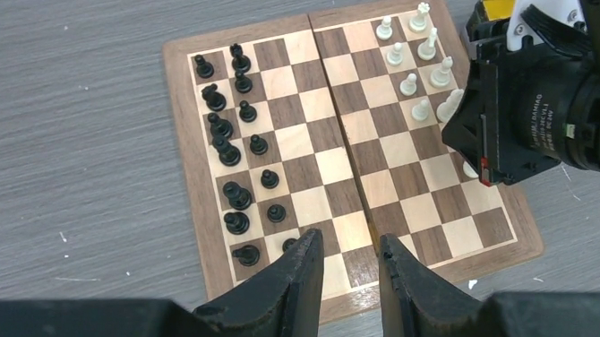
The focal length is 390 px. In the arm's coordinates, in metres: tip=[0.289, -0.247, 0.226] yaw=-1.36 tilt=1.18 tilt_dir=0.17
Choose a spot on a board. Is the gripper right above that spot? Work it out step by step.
Board: pixel (375, 182)
Where the gripper would land: (328, 284)
Offset right in the image: about 0.039 m
Offset up in the image: about 0.087 m
Image right, in the arm's axes = (cos(yaw), sin(yaw)) = (cos(-1.36), sin(-1.36)) = (0.209, -0.978)
Image up, in the arm's axes = (-sin(yaw), cos(yaw)) = (0.978, 0.209)
Move = offset right * image right + offset up * image up = 0.039 * (0.209, -0.978) + 0.087 * (0.978, 0.209) = (0.093, -0.020) m
New position = tip + move = (0.289, -0.247) + (0.093, -0.020) = (0.382, -0.267) m
Distance to move = sqrt(0.093^2 + (-0.020)^2) = 0.095 m
Lined up (within 0.02 m)? 0.095 >= 0.02, so no
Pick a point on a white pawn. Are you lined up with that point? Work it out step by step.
White pawn: pixel (385, 27)
Where the gripper would land: (328, 284)
Offset right in the image: about 0.048 m
Offset up in the image: about 0.239 m
Image right, in the arm's axes = (cos(yaw), sin(yaw)) = (cos(-1.36), sin(-1.36)) = (0.209, -0.978)
Image up, in the arm's axes = (-sin(yaw), cos(yaw)) = (0.978, 0.209)
Move = offset right * image right + offset up * image up = 0.048 * (0.209, -0.978) + 0.239 * (0.978, 0.209) = (0.244, 0.003) m
New position = tip + move = (0.289, -0.247) + (0.244, 0.003) = (0.533, -0.244) m
Distance to move = sqrt(0.244^2 + 0.003^2) = 0.244 m
Lined up (within 0.02 m)? 0.244 >= 0.02, so no
